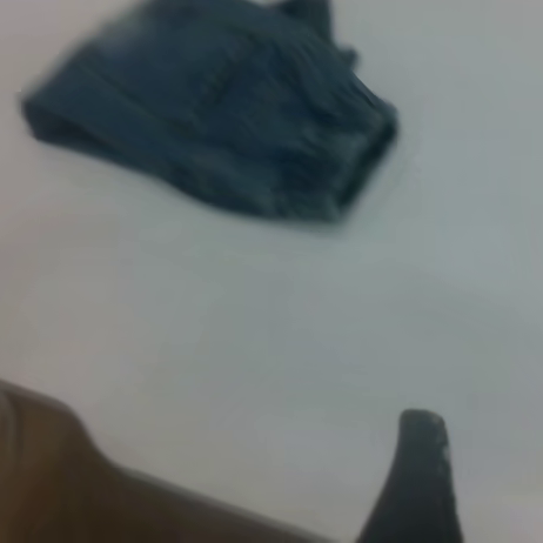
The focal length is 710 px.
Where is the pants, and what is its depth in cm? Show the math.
Position in the image: (218, 108)
Endpoints: (98, 34), (389, 145)
Apparent size = √((389 − 98)² + (145 − 34)²) = 311 px
Actual size ≈ 26.9 cm
Depth = focal length × actual size ÷ apparent size = 710 × 26.9 ÷ 311 = 61.4 cm
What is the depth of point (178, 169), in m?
0.550
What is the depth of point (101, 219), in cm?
54.8
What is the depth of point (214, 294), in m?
0.507
